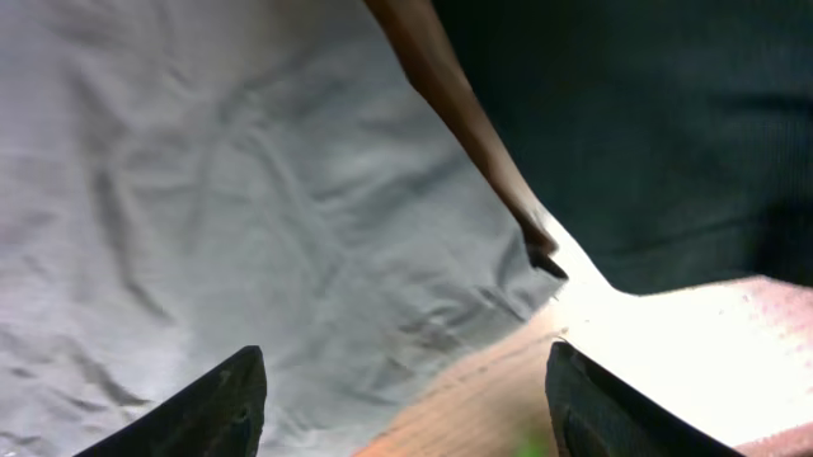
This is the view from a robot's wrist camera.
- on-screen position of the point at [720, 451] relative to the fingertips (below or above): below
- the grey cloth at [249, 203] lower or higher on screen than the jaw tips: higher
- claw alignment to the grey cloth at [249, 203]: 5.9 cm left, 1.3 cm up
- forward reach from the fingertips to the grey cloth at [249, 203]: 7.5 cm
